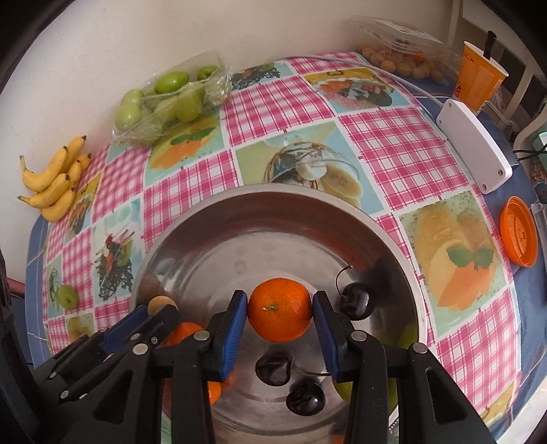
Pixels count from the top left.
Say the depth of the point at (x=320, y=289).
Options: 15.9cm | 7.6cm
15.9cm
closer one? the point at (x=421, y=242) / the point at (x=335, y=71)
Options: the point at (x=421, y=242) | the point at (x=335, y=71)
the point at (x=421, y=242)
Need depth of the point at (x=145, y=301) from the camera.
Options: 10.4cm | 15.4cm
15.4cm
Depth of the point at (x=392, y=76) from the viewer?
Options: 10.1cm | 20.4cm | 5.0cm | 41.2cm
20.4cm
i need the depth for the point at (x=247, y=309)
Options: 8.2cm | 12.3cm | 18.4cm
12.3cm
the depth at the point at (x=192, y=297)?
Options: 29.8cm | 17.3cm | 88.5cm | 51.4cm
17.3cm
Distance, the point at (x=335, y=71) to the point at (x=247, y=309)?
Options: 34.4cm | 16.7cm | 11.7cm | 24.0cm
34.4cm
